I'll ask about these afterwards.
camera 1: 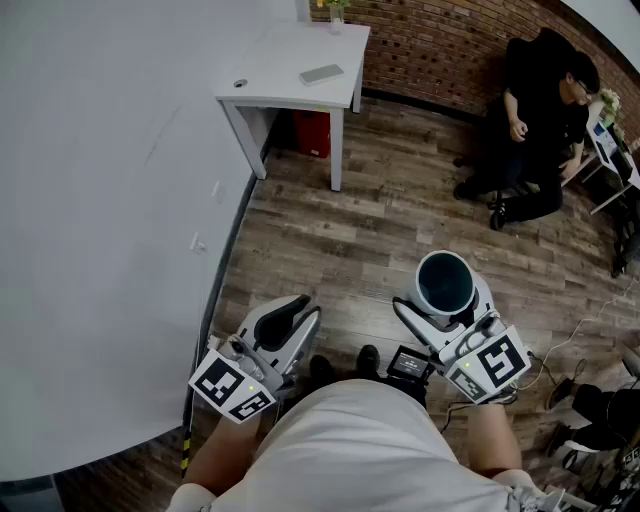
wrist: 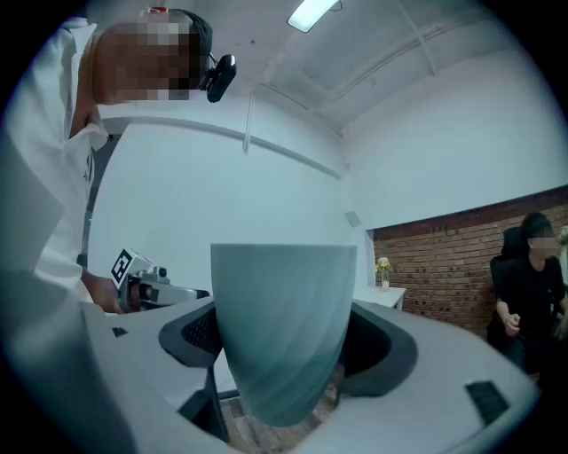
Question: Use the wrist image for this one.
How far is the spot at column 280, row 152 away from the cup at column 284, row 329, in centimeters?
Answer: about 134.5 cm

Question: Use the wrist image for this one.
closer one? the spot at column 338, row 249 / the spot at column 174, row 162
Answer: the spot at column 338, row 249

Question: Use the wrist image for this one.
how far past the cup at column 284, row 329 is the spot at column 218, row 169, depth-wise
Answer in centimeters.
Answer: about 77.8 cm

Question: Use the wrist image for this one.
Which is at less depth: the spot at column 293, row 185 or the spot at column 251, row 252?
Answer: the spot at column 251, row 252

